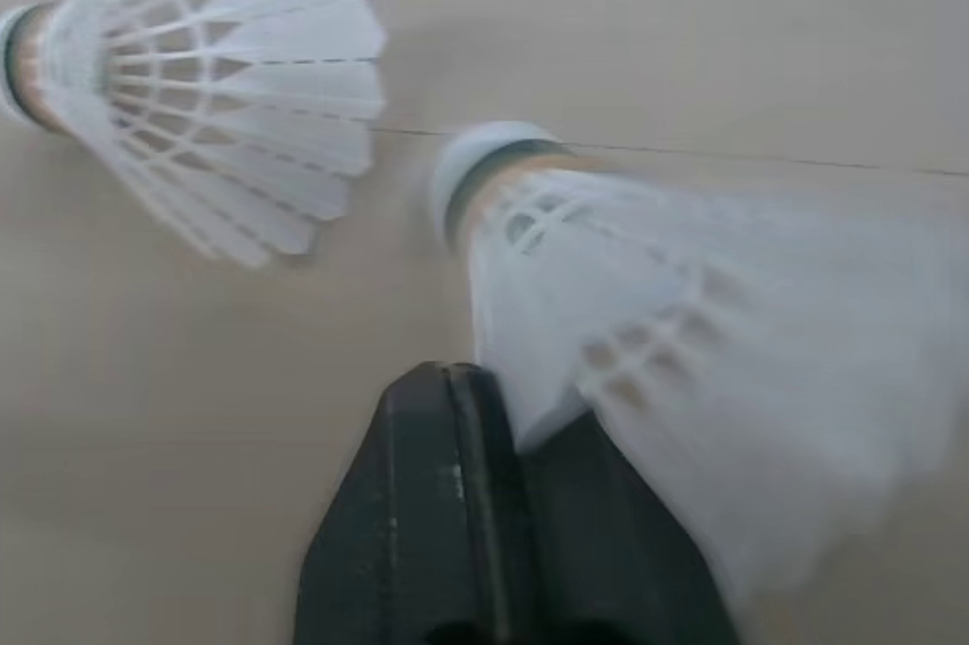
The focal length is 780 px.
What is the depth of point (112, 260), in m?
0.127
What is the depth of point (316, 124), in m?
0.145
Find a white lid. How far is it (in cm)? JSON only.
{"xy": [479, 141], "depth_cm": 13.3}
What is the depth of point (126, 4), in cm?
13.9
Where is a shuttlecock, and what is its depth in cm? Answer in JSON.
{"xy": [207, 58], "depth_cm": 14.6}
